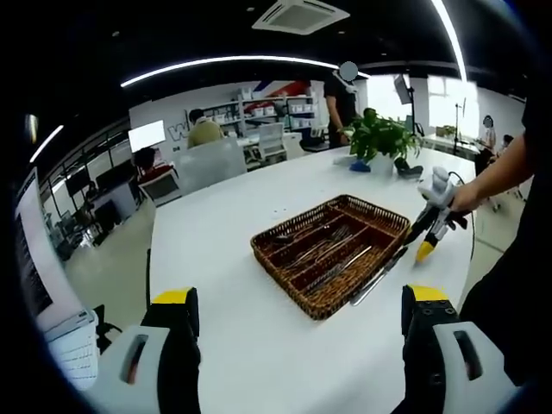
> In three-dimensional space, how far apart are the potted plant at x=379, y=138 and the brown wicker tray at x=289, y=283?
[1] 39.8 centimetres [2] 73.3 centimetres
2
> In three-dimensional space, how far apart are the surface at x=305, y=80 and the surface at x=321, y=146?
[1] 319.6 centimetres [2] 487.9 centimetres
2
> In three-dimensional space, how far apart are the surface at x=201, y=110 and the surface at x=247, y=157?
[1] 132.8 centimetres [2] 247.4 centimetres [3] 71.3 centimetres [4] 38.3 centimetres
1
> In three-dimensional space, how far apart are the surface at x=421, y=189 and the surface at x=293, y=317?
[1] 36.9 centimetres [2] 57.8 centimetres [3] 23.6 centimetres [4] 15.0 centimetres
1
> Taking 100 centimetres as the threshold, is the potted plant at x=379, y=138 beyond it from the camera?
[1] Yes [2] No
2
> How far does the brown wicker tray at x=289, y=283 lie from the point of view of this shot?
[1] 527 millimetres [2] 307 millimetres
2
